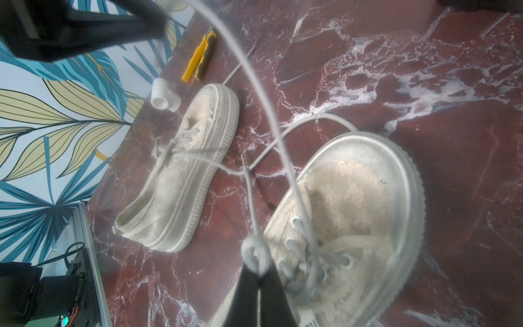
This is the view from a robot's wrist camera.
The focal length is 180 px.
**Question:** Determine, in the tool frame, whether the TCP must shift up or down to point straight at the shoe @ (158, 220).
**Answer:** Move down.

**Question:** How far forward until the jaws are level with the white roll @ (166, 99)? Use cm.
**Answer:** Approx. 35.0 cm.

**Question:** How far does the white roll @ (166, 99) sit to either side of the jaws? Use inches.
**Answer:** About 7.9 in left, I think.

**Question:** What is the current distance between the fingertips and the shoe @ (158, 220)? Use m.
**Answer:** I estimate 0.185 m.

